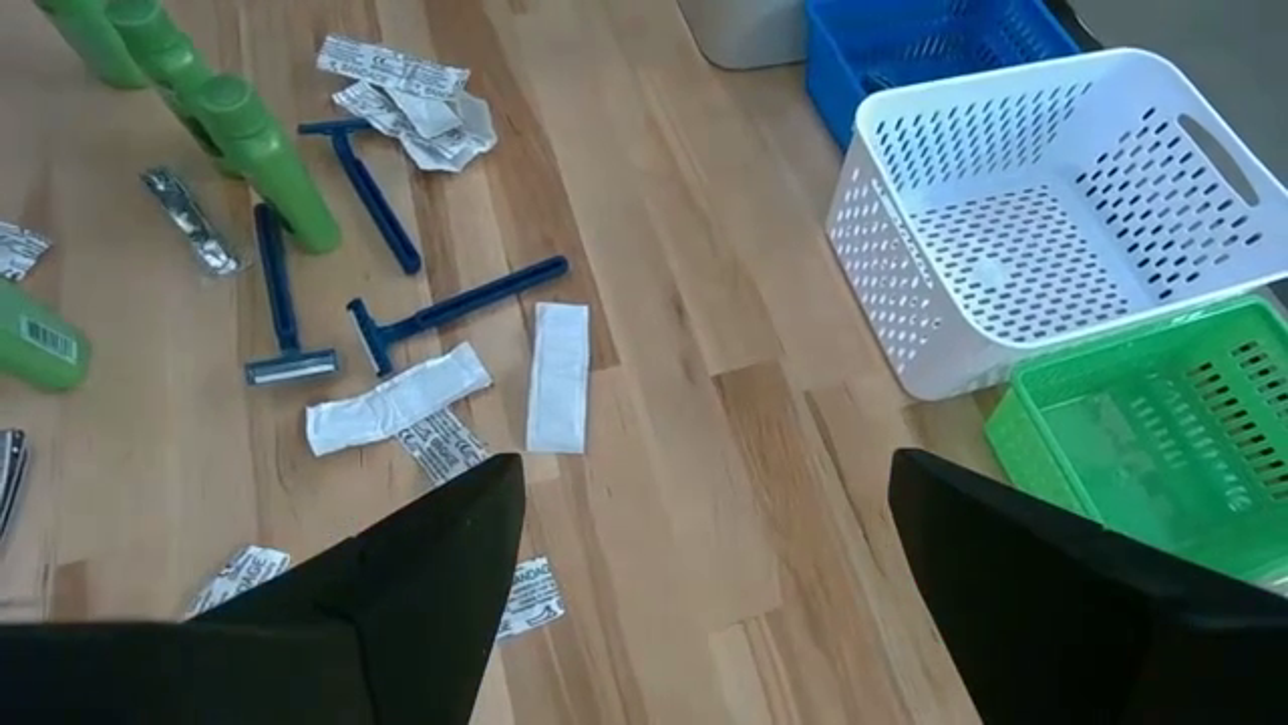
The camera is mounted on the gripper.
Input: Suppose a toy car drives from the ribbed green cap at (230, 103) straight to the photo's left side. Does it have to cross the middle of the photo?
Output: No.
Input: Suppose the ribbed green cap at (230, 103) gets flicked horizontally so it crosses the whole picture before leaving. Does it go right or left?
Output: Right.
